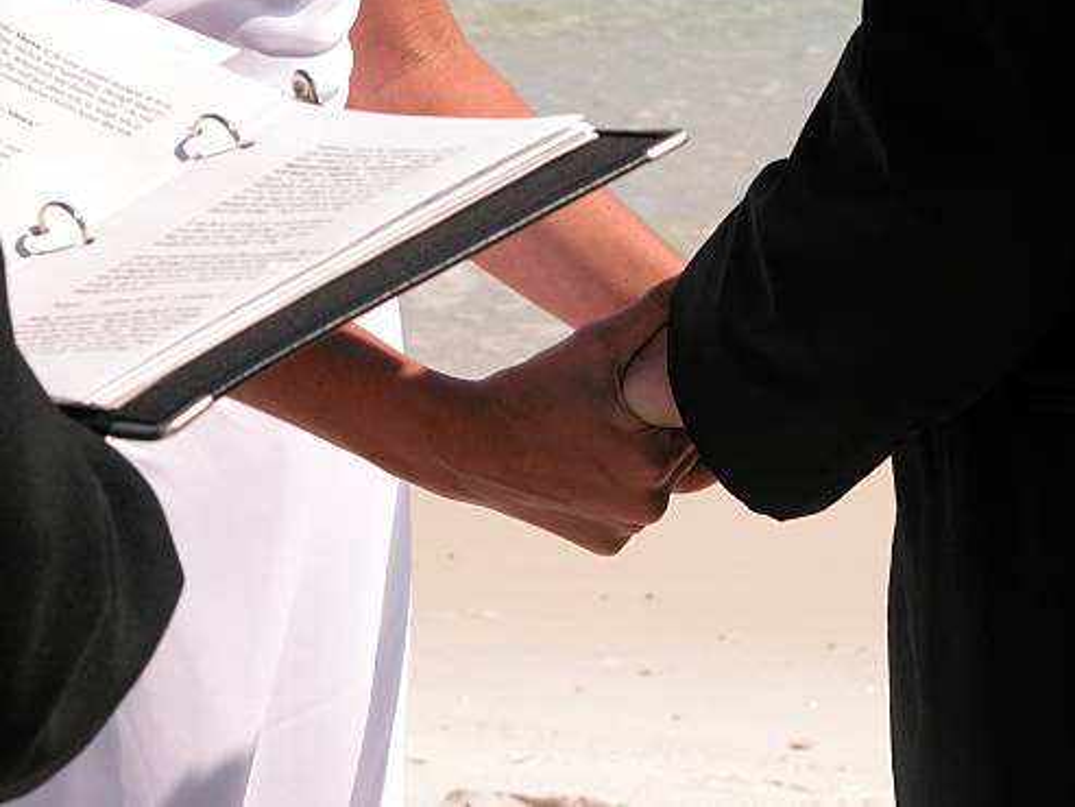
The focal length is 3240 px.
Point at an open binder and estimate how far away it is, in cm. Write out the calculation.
Pixel: (373, 284)
Opposite edges: (103, 432), (674, 131)
Size in pixels = √((674 - 103)² + (432 - 131)²) = 645 px
Actual size ≈ 25.4 cm
Depth = focal length × actual size / size in pixels = 3240 × 25.4 / 645 = 127.6 cm
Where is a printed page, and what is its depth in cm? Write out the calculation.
Pixel: (256, 236)
Opposite edges: (20, 345), (570, 118)
Size in pixels = √((570 - 20)² + (345 - 118)²) = 595 px
Actual size ≈ 24.5 cm
Depth = focal length × actual size / size in pixels = 3240 × 24.5 / 595 = 133.4 cm
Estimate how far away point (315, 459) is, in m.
1.736
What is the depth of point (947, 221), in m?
1.347
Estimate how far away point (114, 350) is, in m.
1.241
